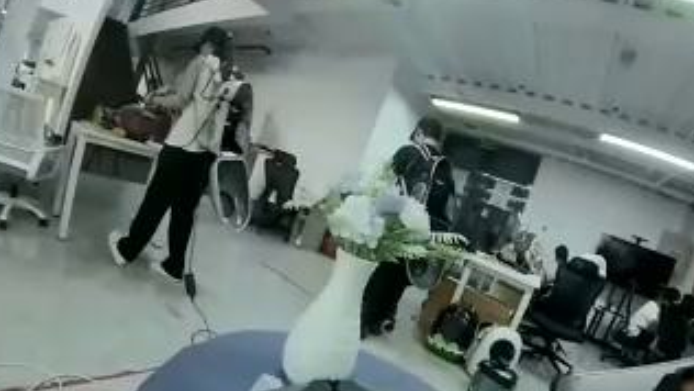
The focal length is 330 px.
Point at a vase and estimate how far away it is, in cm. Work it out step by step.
Location: (323, 328)
Edge pixels: (304, 312), (358, 330)
Span in the image = √((358 − 304)² + (330 − 312)²) = 57 px
Physical span ≈ 7.5 cm
Distance = focal length × physical span ÷ span in the image = 330 × 7.5 ÷ 57 = 43.4 cm
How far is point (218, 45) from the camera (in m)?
1.775
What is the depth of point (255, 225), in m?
4.132
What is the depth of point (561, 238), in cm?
430.4
